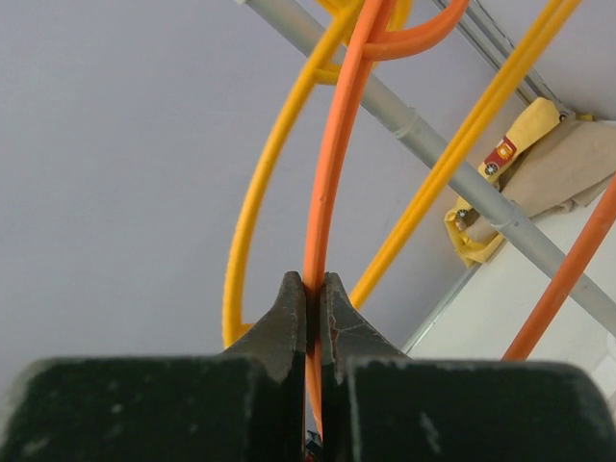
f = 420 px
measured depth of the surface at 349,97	0.11 m
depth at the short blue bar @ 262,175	not found
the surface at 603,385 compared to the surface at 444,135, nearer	the surface at 603,385
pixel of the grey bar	478,192
